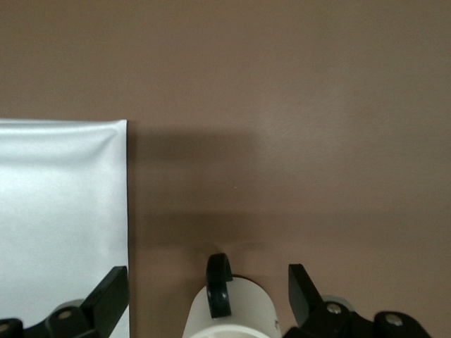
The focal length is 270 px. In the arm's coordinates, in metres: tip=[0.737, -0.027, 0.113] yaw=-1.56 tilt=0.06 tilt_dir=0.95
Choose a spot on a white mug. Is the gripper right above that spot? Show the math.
White mug: at (251, 317)
Spot straight below the gripper: (222, 216)
Error right in the image: about 0.027 m
Error up in the image: about -0.064 m
Image right, in the arm's axes = (cos(yaw), sin(yaw)) = (cos(-1.56), sin(-1.56)) = (0.011, -1.000)
Image up, in the arm's axes = (-sin(yaw), cos(yaw)) = (1.000, 0.011)
Move = error right * image right + error up * image up = 0.027 * (0.011, -1.000) + (-0.064) * (1.000, 0.011) = (-0.064, -0.028) m
New position = tip + move = (0.737, -0.027) + (-0.064, -0.028) = (0.673, -0.055) m
Length of the move = sqrt((-0.064)^2 + (-0.028)^2) = 0.070 m
Lined up (within 0.02 m)? 0.070 >= 0.02, so no
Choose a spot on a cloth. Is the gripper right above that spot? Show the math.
Cloth: at (63, 169)
Spot straight below the gripper: (222, 216)
Error right in the image: about -0.168 m
Error up in the image: about 0.052 m
Image right, in the arm's axes = (cos(yaw), sin(yaw)) = (cos(-1.56), sin(-1.56)) = (0.011, -1.000)
Image up, in the arm's axes = (-sin(yaw), cos(yaw)) = (1.000, 0.011)
Move = error right * image right + error up * image up = -0.168 * (0.011, -1.000) + 0.052 * (1.000, 0.011) = (0.050, 0.169) m
New position = tip + move = (0.737, -0.027) + (0.050, 0.169) = (0.787, 0.142) m
Length of the move = sqrt(0.050^2 + 0.169^2) = 0.176 m
Lined up (within 0.02 m)? 0.176 >= 0.02, so no
